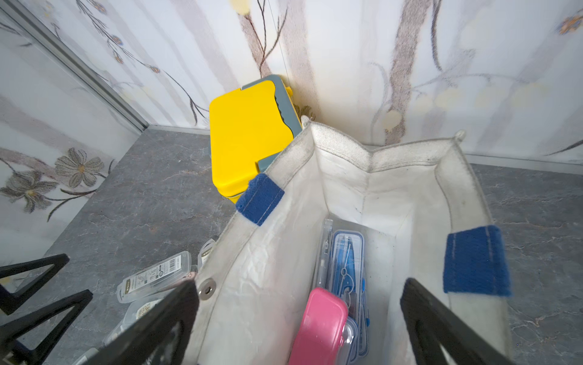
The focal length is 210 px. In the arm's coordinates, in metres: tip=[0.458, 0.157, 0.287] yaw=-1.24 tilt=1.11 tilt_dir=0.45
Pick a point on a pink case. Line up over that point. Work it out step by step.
Pink case: at (322, 325)
Where the gripper would land: (333, 321)
Error right in the picture ~ -0.014 m
Error up in the picture ~ -0.004 m
Picture right, in the arm's axes = (cos(yaw), sin(yaw)) = (cos(-1.24), sin(-1.24)) = (0.325, -0.946)
Picture up, in the arm's axes = (-sin(yaw), cos(yaw)) = (0.946, 0.325)
Move = error right * picture right + error up * picture up = -0.014 * (0.325, -0.946) + (-0.004) * (0.946, 0.325) = (-0.008, 0.012) m
Goal = tip + move = (0.458, 0.157) + (-0.008, 0.012) = (0.450, 0.169) m
Length of the move = sqrt((-0.008)**2 + 0.012**2) = 0.014 m
Already lined up (within 0.02 m)? 0.014 < 0.02, so yes
